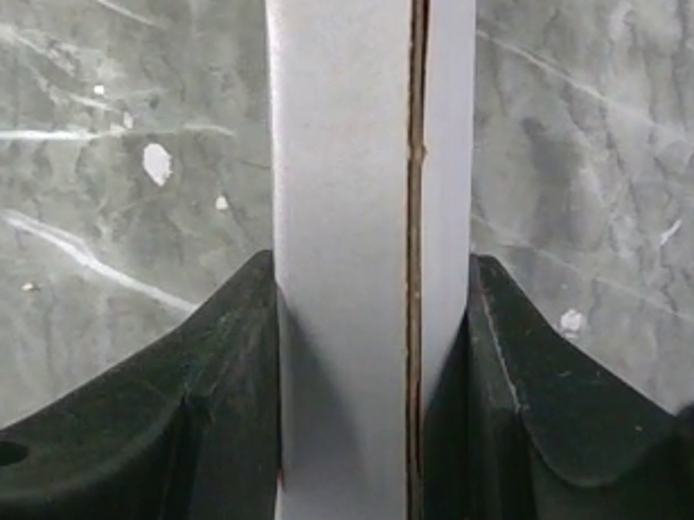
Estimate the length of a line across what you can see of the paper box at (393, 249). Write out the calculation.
Actual span ≈ 2.4 cm
Endpoints: (276, 249), (467, 249)
Span in the image = 467 − 276 = 191 px
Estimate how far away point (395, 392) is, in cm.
11.6
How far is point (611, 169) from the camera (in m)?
0.21
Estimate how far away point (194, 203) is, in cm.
20.2
